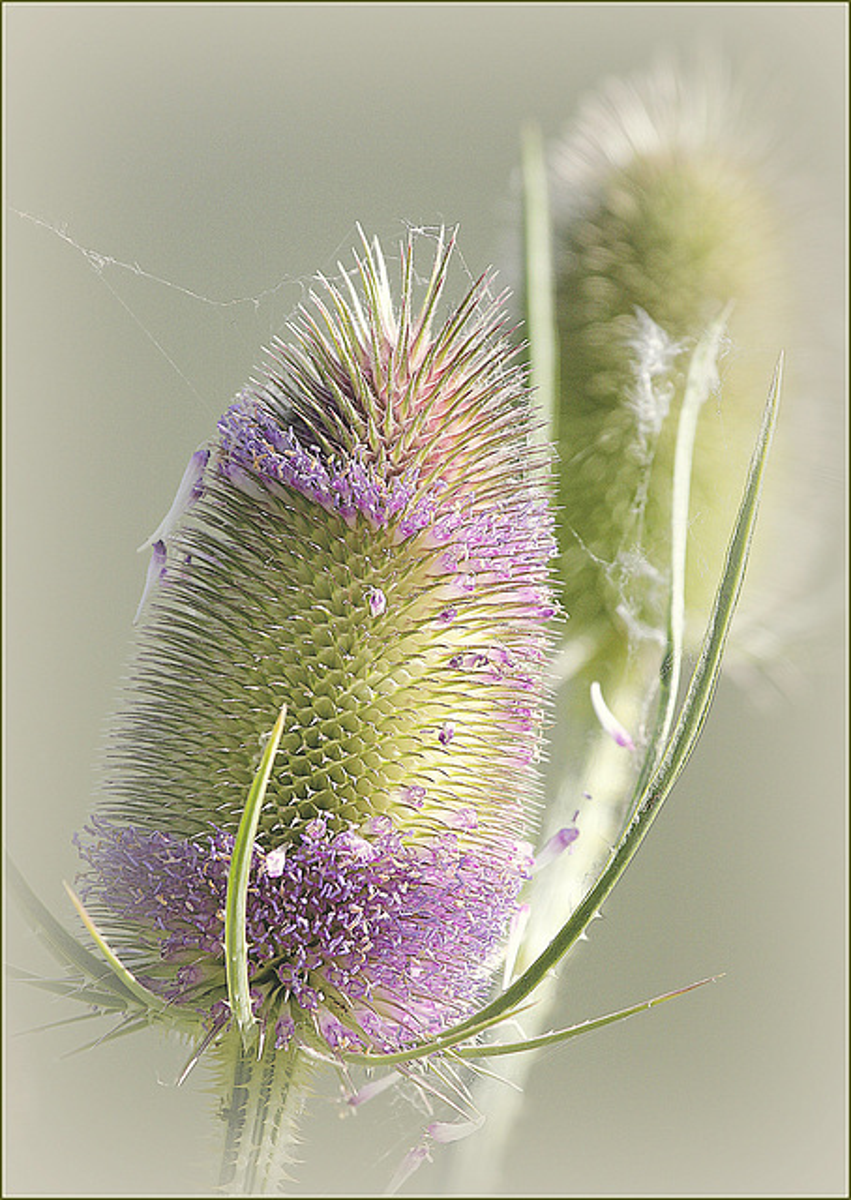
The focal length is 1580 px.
**Camera-to-pixel (x=306, y=944) range?**
Approx. 133 millimetres.

**In this picture, how far from the camera is the green stem at (x=259, y=1114)?**
Approx. 136 millimetres.

**What's the straight distance from the teasel flower head at (x=357, y=664) over to the green stem at (x=259, y=1114)?**
Approx. 40 millimetres.

**What's the distance between pixel (x=306, y=944) and pixel (x=222, y=707)?**
Approx. 22 millimetres.

